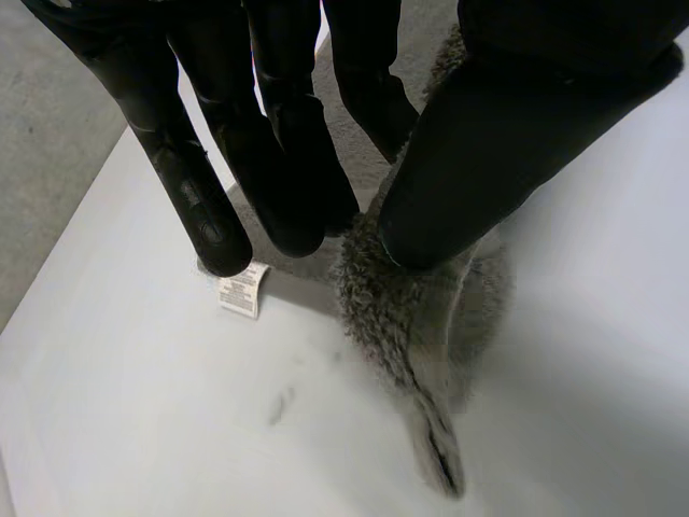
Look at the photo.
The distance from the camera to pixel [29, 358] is 53.8 cm.
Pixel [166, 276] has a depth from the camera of 41.2 cm.
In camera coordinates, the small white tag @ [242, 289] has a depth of 33.3 cm.
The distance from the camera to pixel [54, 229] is 64.8 cm.
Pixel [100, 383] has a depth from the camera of 41.1 cm.
